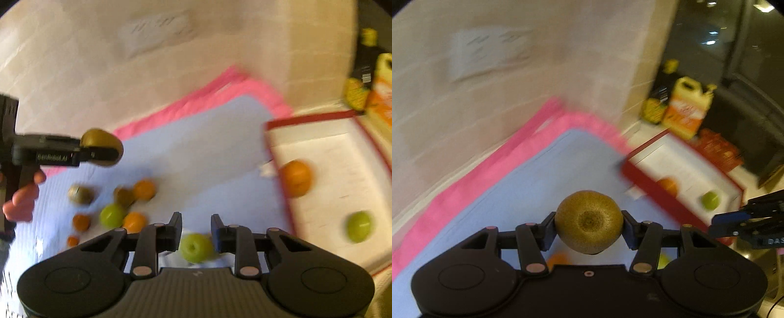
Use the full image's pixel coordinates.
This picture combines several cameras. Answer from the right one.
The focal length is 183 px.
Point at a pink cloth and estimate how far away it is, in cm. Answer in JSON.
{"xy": [473, 181], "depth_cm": 32.1}
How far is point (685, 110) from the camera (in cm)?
58.6
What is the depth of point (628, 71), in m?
0.385
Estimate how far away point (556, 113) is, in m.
0.488
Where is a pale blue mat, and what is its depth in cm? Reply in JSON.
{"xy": [539, 176], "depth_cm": 37.8}
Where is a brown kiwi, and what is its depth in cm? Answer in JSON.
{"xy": [589, 221], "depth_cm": 11.3}
